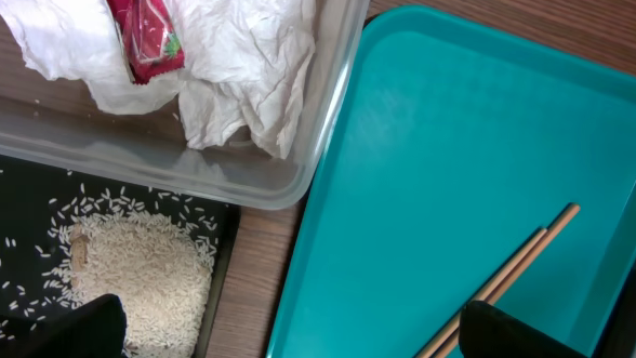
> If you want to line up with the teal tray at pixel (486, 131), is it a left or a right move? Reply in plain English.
Right!
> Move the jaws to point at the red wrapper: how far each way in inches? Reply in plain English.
Shift 3.4 inches left and 2.1 inches up.
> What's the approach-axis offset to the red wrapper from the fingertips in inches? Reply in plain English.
6.4 inches from the fingertips.
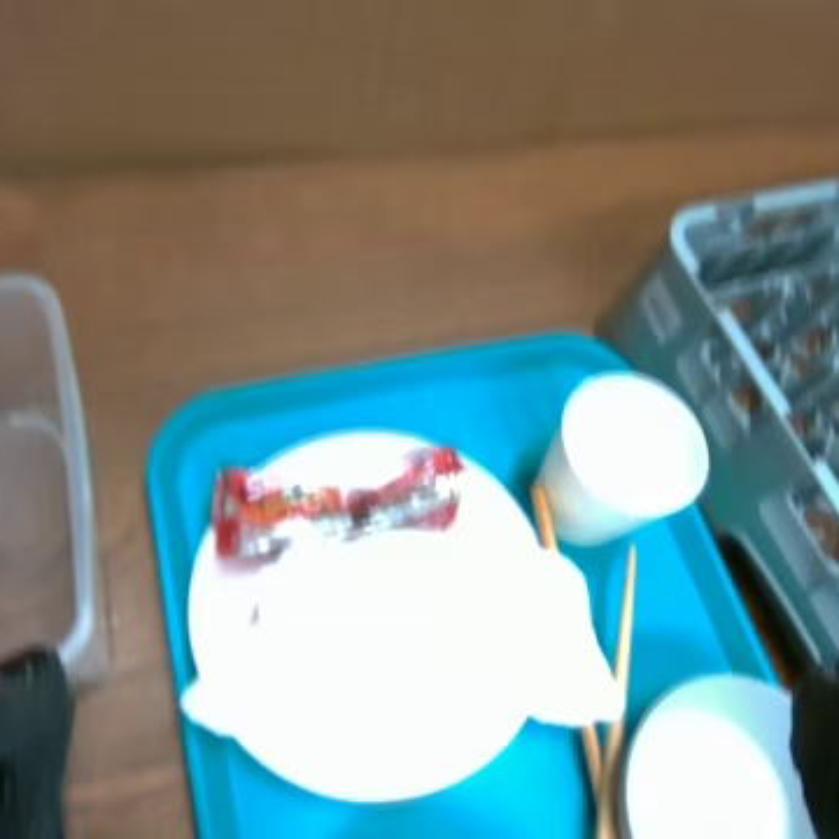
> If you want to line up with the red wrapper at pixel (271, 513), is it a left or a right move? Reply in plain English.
Left!
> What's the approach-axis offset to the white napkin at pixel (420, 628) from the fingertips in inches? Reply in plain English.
8.8 inches from the fingertips.
